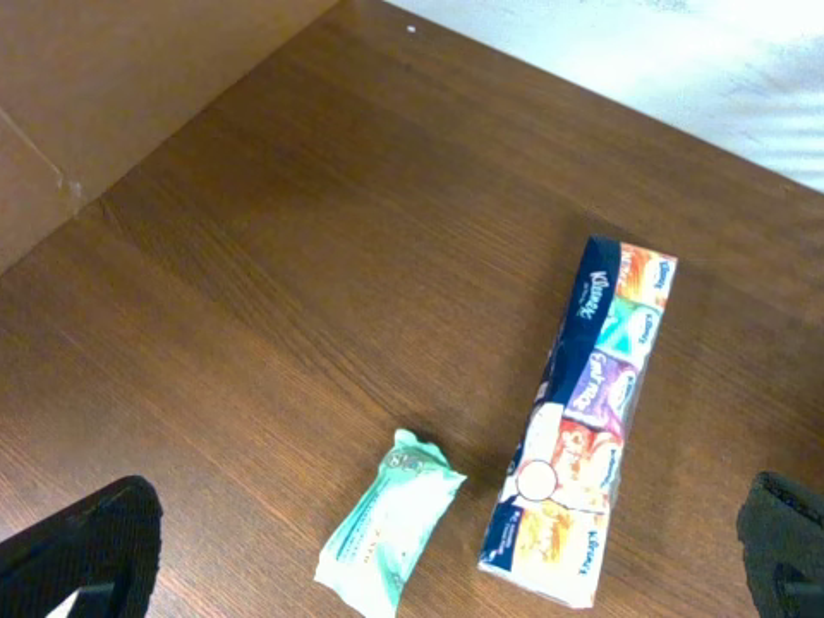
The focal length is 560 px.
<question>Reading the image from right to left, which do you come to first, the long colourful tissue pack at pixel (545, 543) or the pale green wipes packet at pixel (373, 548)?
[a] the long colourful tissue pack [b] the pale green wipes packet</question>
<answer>a</answer>
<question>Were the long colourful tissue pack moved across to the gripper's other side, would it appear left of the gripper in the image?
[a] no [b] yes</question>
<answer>b</answer>
